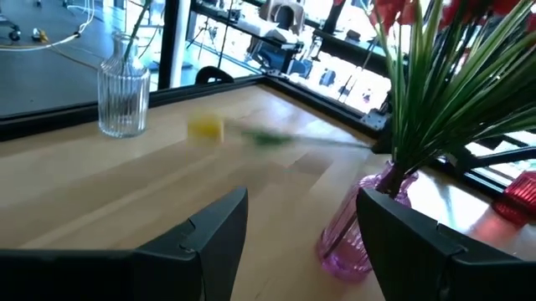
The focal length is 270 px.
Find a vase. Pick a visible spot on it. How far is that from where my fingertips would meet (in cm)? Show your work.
Where the fingertips would meet: pixel (296, 201), depth ~ 11.0 cm
Vase: pixel (123, 73), depth ~ 33.1 cm
Forward = object depth - fingertip depth = 33.1 - 11.0 = 22.1 cm
Right of the fingertips ~ -19.1 cm
Down from the fingertips ~ -11.8 cm
Total distance = sqrt(forward**2 + right**2 + down**2) = sqrt(22.1**2 + (-19.1)**2 + (-11.8)**2) = 31.5 cm
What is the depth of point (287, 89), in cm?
74.3
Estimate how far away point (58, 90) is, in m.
2.161
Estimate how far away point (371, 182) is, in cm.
26.2
